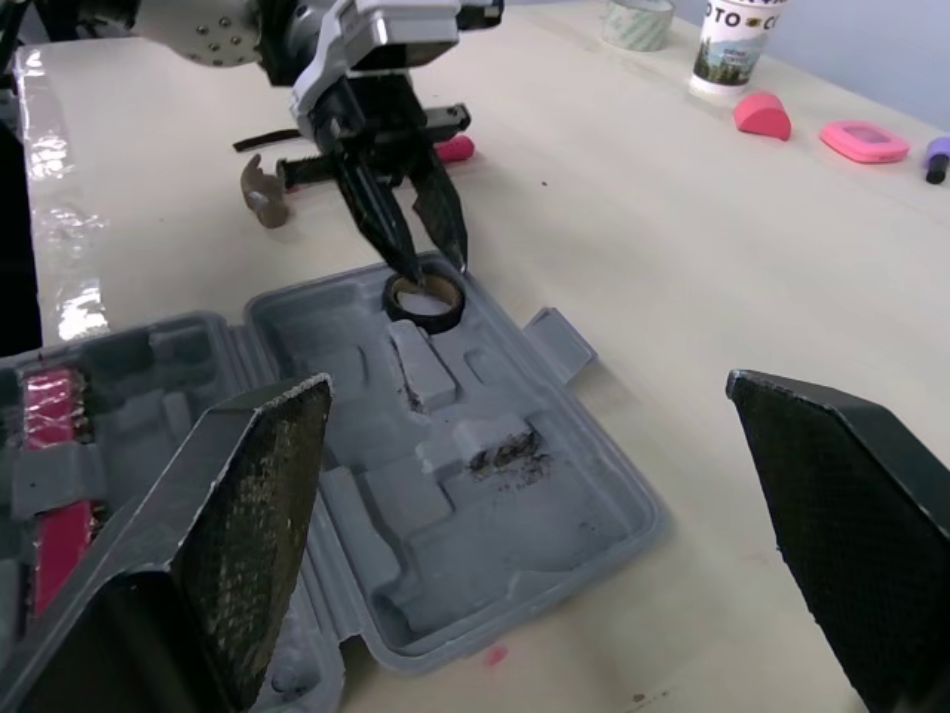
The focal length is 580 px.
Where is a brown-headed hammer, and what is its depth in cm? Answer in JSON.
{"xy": [263, 190], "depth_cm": 38.3}
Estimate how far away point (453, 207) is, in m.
0.30
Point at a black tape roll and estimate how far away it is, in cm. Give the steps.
Pixel: (423, 317)
Edge pixels: (386, 284), (462, 311)
Apparent size = √((462 − 386)² + (311 − 284)²) = 81 px
True size ≈ 4.3 cm
Depth = focal length × true size / apparent size = 580 × 4.3 / 81 = 30.8 cm
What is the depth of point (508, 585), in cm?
20.9
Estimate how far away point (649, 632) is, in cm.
21.0
